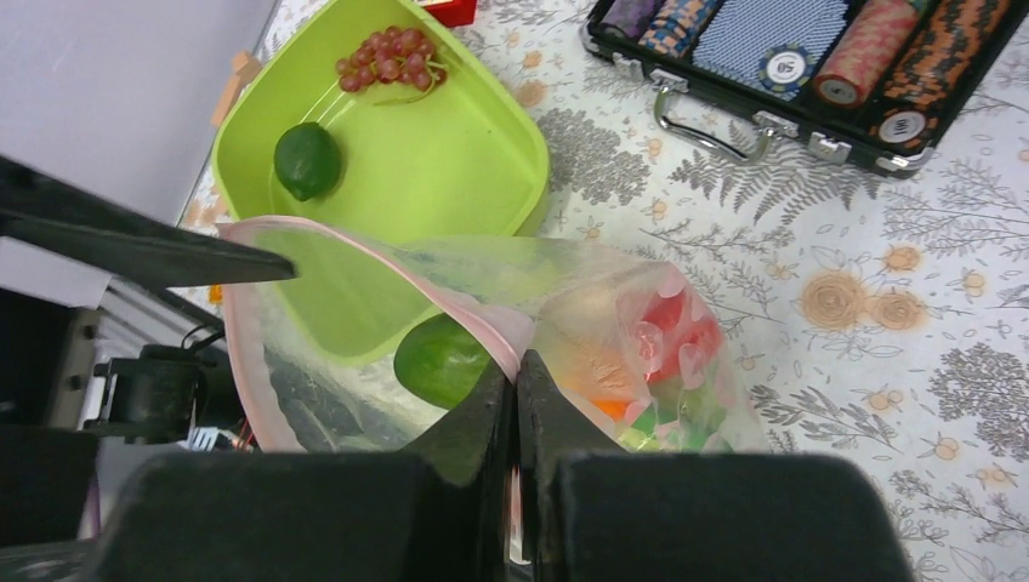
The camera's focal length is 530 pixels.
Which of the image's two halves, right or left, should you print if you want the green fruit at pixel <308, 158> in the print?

left

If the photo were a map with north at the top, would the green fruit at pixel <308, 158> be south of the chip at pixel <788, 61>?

yes

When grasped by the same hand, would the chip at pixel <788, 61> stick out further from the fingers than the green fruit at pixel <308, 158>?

no

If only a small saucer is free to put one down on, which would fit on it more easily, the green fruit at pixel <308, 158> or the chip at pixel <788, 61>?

the chip

